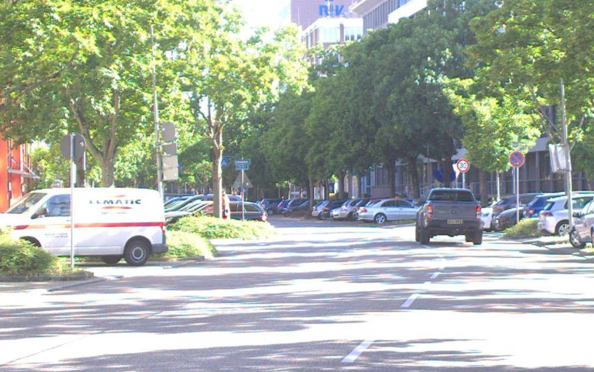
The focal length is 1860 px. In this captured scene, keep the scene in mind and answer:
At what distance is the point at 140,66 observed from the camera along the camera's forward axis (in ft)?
166

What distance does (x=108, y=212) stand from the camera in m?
46.9

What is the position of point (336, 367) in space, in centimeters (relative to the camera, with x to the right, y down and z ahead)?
(36, 163, 1681)

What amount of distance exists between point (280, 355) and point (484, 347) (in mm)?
2250

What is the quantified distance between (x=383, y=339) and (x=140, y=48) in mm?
30693

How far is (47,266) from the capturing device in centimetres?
3826

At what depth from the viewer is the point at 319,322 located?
76.2ft

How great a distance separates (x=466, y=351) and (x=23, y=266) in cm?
2075

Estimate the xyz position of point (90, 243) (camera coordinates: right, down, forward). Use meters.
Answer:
(-5.16, 1.42, 46.55)

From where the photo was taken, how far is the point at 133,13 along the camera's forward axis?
3614cm

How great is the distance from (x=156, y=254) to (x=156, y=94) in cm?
689

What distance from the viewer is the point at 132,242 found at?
155ft

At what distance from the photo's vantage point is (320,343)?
19.9m

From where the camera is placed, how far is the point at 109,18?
35.8 metres

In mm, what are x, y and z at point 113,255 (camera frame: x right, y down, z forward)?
(-4626, 1731, 46867)

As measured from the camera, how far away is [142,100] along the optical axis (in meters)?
55.7
